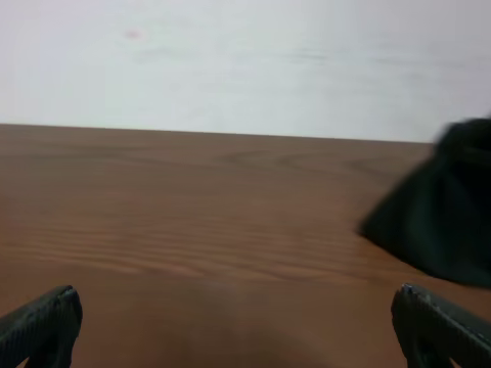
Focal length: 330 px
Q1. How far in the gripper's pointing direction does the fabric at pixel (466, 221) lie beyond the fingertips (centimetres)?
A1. Around 18.6 centimetres forward.

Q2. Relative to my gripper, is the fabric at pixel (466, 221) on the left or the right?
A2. From what I can see, right.

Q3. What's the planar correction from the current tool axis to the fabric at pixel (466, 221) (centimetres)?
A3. The gripper should go 20.9 centimetres right and 9.1 centimetres down.

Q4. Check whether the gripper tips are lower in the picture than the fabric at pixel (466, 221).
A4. Yes.

